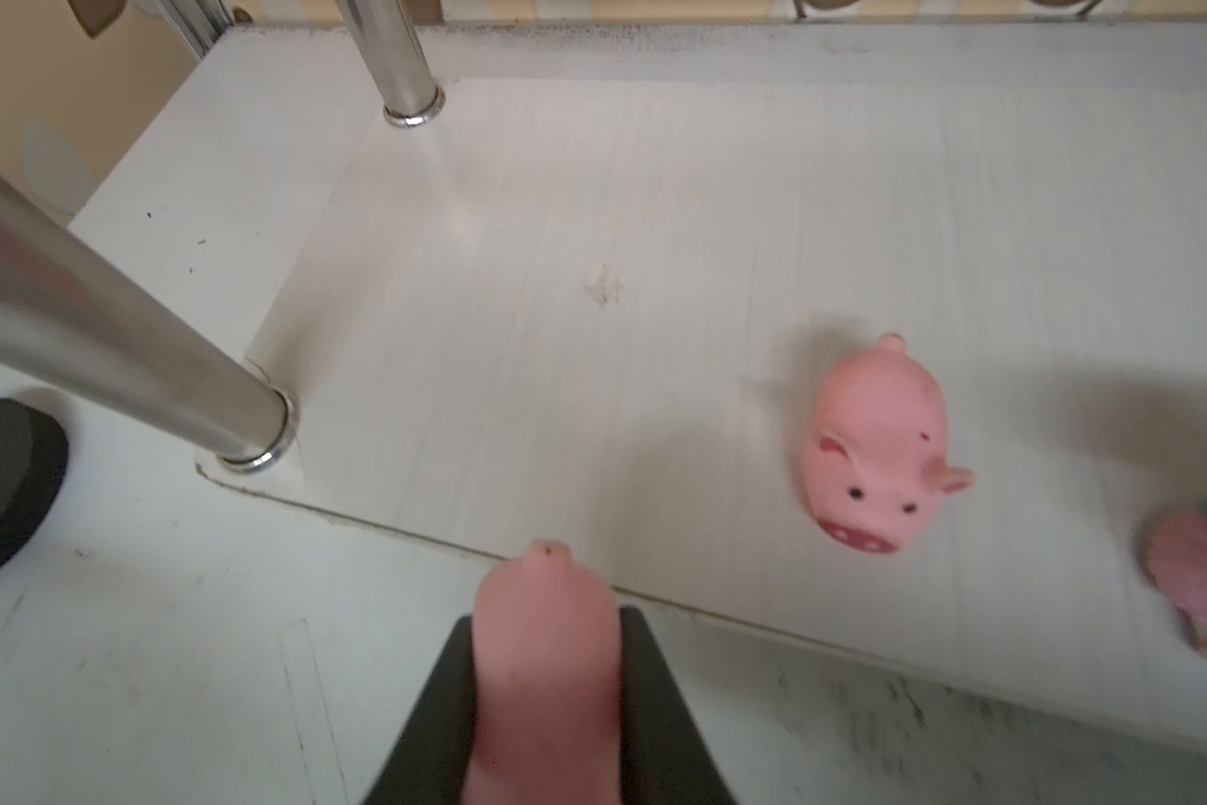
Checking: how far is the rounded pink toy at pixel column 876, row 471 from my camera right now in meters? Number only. 0.136
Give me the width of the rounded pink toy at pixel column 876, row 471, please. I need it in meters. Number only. 0.044
